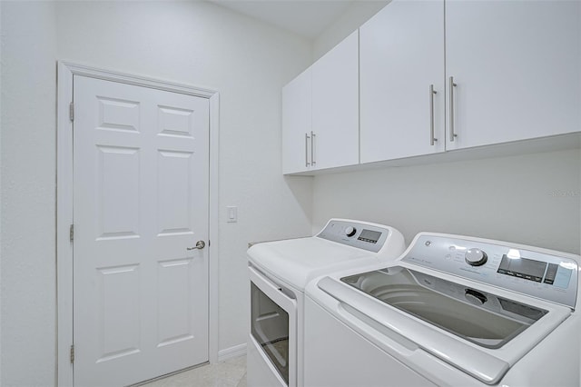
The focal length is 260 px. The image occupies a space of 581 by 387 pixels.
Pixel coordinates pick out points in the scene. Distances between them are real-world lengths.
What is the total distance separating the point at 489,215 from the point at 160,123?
6.71ft

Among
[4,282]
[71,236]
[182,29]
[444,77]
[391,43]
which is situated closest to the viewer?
[4,282]

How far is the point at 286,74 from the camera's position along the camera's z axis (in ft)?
7.59

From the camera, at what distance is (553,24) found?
750 millimetres

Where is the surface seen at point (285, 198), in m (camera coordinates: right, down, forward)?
(-0.04, 0.04, 2.29)

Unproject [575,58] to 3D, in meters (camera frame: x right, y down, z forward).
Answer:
(0.79, -0.38, 0.71)

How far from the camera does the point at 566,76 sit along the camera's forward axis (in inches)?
28.6

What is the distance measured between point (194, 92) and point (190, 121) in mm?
219

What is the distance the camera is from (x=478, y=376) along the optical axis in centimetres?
49

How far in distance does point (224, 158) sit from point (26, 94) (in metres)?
1.14

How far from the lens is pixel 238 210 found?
2.09 meters

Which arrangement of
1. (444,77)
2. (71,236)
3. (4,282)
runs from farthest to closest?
(71,236)
(444,77)
(4,282)

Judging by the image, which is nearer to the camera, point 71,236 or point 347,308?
point 347,308

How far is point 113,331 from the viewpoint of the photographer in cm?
168

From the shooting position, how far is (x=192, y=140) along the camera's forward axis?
191cm

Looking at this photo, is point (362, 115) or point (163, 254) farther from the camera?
point (163, 254)

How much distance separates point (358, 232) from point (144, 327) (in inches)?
62.4

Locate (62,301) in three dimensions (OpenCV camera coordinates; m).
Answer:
(-1.37, 0.65, 1.54)

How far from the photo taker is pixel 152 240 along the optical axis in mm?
1789

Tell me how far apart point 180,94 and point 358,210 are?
5.15ft

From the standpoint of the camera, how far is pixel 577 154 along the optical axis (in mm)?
955

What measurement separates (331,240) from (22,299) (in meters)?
1.48

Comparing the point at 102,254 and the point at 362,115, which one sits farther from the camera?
the point at 102,254
